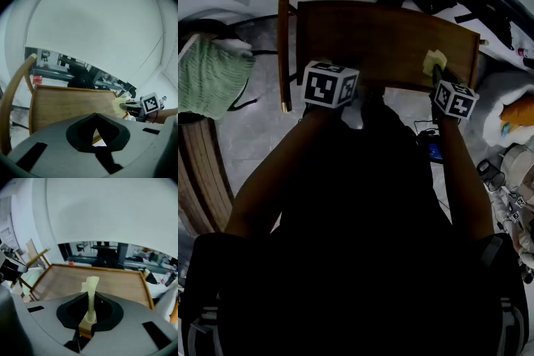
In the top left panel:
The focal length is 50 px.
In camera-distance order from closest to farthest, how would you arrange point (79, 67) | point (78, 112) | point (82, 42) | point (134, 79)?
point (78, 112) → point (82, 42) → point (79, 67) → point (134, 79)

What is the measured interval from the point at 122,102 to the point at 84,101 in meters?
0.22

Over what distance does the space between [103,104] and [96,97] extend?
0.237 feet

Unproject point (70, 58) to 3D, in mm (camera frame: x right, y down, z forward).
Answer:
(-517, -817, 1283)

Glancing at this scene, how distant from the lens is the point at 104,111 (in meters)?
0.32

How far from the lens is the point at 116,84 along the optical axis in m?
1.65

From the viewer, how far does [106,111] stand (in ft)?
1.08

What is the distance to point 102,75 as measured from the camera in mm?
1455

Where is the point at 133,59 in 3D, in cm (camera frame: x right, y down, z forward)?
(71.0, -48.0, 61.3)

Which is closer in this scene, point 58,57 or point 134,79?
point 58,57

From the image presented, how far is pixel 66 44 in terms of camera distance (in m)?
0.34

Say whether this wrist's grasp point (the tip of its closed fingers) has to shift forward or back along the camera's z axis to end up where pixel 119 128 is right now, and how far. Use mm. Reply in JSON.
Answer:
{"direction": "back", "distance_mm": 60}

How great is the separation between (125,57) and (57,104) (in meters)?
0.90

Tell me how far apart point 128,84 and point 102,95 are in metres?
1.95

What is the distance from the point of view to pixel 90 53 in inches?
17.77

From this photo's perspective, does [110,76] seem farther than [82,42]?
Yes

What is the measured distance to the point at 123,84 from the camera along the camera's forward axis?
2.01 meters

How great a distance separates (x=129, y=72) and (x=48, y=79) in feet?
4.35

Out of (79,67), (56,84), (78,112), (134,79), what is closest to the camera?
(78,112)

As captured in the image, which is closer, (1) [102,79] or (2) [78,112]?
(2) [78,112]

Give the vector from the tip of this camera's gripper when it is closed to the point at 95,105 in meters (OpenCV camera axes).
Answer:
(0.021, 0.052, 0.211)

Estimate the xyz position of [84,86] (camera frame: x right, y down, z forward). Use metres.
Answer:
(-0.058, -0.030, 0.693)

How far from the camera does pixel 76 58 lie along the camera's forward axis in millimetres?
450

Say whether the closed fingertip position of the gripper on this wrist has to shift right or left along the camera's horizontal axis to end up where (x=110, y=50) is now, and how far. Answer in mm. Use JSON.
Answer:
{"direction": "right", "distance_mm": 196}

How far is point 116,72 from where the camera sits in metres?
0.73

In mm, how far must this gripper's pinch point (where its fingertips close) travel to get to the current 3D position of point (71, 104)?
182

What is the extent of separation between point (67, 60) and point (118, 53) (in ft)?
3.60
